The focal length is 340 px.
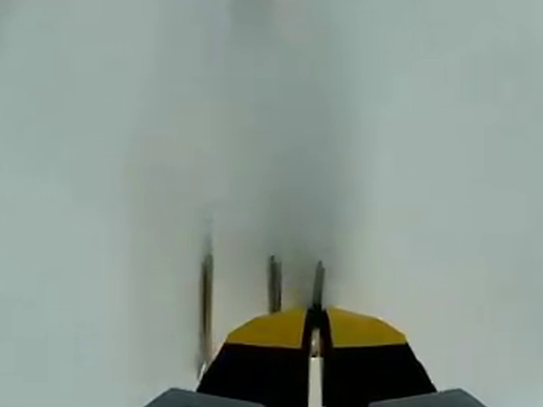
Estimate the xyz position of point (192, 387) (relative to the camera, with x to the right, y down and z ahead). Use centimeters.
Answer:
(-3.2, 7.4, 11.8)

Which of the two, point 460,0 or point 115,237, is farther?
point 460,0

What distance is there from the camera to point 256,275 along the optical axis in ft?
0.411

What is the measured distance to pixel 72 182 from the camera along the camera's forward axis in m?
0.125

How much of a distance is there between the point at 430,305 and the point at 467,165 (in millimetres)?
65

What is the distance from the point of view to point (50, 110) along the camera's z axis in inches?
5.03

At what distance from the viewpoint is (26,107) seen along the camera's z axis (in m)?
0.127

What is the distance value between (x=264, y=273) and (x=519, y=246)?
12.3 centimetres

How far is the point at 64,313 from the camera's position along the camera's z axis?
118mm

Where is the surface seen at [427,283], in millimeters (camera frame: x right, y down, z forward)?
(64, 35, 128)

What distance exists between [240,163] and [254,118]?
19mm

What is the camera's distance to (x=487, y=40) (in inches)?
5.72

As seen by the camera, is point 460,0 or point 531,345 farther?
point 460,0

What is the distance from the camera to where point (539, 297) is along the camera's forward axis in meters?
0.130

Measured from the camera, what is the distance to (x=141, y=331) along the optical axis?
0.120 m

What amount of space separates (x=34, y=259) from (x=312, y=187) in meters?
0.124

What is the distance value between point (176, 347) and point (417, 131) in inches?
5.29

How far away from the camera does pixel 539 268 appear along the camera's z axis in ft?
0.432

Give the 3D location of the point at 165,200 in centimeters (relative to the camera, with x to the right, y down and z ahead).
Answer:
(-4.1, -0.1, 12.7)

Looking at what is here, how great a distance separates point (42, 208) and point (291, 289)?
11.0cm

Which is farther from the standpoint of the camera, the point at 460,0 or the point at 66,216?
the point at 460,0
